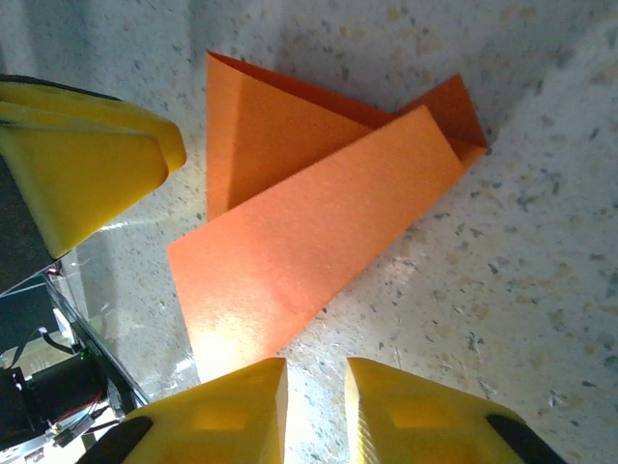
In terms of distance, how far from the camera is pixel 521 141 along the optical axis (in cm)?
6.7

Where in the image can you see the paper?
(309, 232)

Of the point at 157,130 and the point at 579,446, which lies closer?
the point at 579,446

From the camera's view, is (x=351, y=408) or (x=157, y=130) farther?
(x=157, y=130)

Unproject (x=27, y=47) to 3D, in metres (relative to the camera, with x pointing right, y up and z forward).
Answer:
(-0.231, 0.154, 0.306)

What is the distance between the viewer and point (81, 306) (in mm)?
467

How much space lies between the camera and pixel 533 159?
67 mm

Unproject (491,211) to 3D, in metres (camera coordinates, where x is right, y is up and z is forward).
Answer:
(0.036, 0.005, 0.074)

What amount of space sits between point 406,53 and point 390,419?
0.232ft

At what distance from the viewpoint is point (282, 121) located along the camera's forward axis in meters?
0.10

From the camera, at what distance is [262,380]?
77 mm

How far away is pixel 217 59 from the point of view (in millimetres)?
101

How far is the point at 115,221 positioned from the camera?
261 millimetres

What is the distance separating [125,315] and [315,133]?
28.6 centimetres

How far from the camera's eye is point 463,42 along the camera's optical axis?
69mm

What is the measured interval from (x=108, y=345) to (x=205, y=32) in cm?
38.5

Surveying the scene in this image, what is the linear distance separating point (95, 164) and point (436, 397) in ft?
0.32

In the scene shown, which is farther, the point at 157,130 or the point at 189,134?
the point at 189,134
